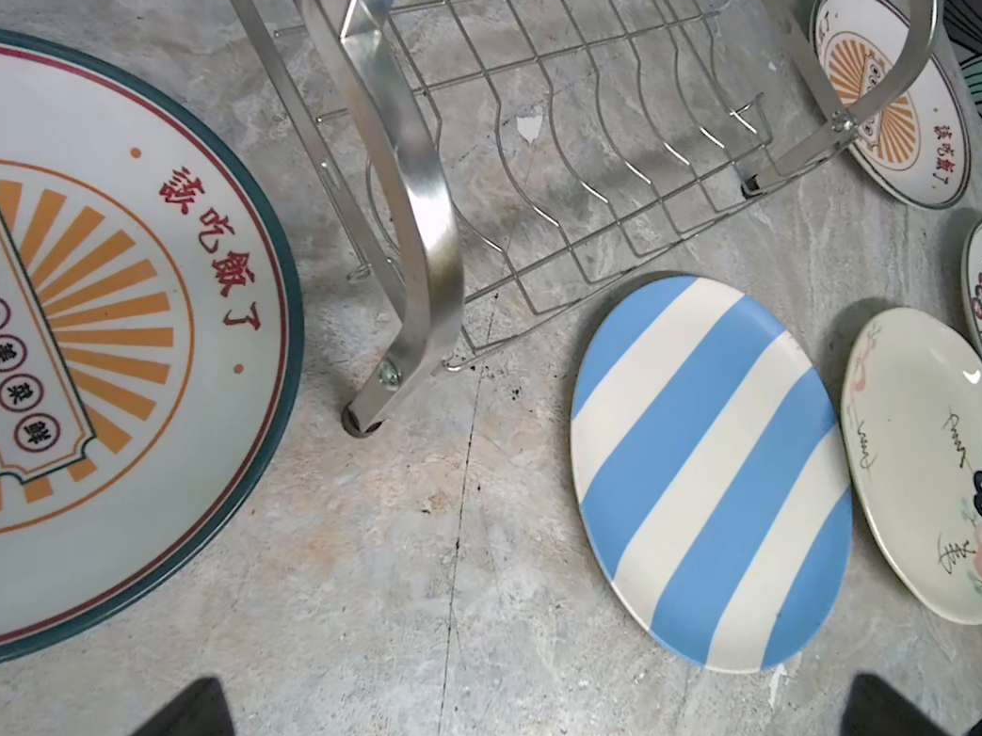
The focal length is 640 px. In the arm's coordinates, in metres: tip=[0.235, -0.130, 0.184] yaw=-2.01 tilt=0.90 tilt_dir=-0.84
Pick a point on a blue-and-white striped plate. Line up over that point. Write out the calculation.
Blue-and-white striped plate: at (702, 439)
Spot straight below the gripper: (323, 631)
Gap right in the picture ≈ 0.200 m
Gap up in the picture ≈ 0.087 m
Picture right, in the arm's axes = (cos(yaw), sin(yaw)) = (cos(-2.01), sin(-2.01)) = (-0.425, -0.905)
Picture up, in the arm's axes = (-sin(yaw), cos(yaw)) = (0.905, -0.425)
Move = gap right × picture right + gap up × picture up = 0.200 × (-0.425, -0.905) + 0.087 × (0.905, -0.425) = (-0.006, -0.218) m
New position = tip + move = (0.235, -0.130) + (-0.006, -0.218) = (0.229, -0.348) m
Distance to move = √((-0.006)² + (-0.218)²) = 0.218 m
Lined up to begin with (within 0.02 m)? 0.218 ≥ 0.02, so no
